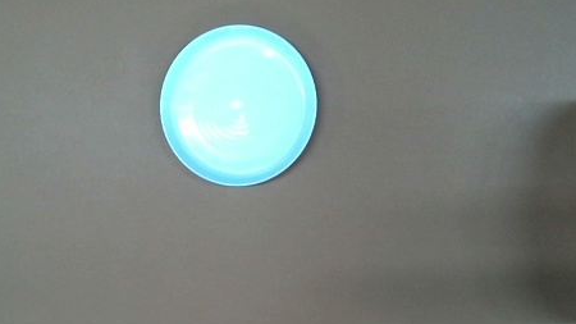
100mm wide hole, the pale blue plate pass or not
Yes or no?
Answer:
no
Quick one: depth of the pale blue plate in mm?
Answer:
~590mm
